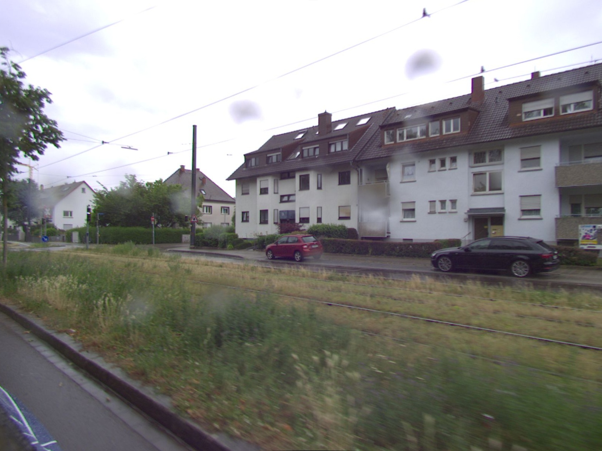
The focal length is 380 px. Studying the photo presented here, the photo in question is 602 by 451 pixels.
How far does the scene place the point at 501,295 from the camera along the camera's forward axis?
29.7ft

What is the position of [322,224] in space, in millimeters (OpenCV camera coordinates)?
(1803, -67, 31398)

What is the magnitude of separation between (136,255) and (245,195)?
53.4ft

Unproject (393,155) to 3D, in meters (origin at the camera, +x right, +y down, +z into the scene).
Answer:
(6.66, -4.87, 26.70)

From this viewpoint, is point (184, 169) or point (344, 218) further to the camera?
point (184, 169)

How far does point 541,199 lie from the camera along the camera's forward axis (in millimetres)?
20721

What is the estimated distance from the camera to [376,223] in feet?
97.3

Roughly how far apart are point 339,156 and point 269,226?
943 cm

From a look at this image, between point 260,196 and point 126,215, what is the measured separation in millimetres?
20230

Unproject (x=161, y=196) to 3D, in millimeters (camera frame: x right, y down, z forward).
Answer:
(-17498, -3529, 47951)

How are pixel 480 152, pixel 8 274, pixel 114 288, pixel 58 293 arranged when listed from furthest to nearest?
pixel 480 152, pixel 8 274, pixel 114 288, pixel 58 293

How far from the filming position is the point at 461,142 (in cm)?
2344

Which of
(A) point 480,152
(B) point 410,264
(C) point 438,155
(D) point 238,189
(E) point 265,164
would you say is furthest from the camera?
(D) point 238,189

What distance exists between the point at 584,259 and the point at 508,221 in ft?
21.9

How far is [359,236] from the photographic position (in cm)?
2827

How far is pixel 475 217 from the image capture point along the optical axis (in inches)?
922

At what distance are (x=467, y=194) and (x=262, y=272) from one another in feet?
49.7

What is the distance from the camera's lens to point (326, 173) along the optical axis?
3147 centimetres

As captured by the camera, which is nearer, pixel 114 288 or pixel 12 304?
pixel 12 304

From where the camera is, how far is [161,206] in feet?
156

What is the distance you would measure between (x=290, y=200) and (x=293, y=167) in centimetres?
378

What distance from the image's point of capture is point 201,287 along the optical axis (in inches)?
432

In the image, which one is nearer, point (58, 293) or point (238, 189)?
point (58, 293)
